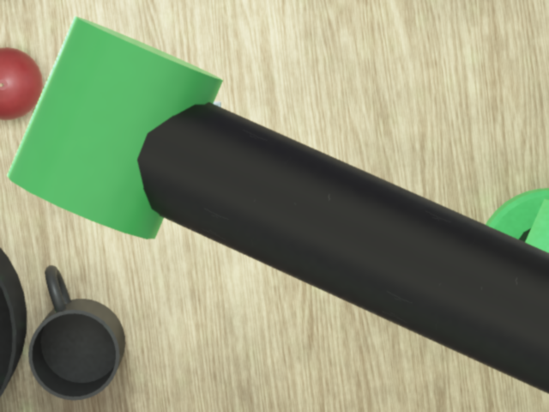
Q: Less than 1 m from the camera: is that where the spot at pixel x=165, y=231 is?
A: no
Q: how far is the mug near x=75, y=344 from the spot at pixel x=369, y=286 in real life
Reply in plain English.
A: As the crow flies, the spot at pixel x=369, y=286 to the mug near x=75, y=344 is 0.73 m.
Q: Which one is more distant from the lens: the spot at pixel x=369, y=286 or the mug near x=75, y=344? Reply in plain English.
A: Of the spot at pixel x=369, y=286 and the mug near x=75, y=344, the more distant from the viewpoint is the mug near x=75, y=344.
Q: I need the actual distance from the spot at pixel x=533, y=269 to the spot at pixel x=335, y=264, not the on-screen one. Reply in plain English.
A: The distance of the spot at pixel x=533, y=269 from the spot at pixel x=335, y=264 is about 0.11 m.
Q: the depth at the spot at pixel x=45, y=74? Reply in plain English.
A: The z-distance from the camera to the spot at pixel x=45, y=74 is 2.02 m.
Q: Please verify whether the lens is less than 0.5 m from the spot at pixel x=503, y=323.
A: no
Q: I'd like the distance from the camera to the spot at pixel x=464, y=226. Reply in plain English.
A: Along the camera's viewing axis, the spot at pixel x=464, y=226 is 1.34 m out.
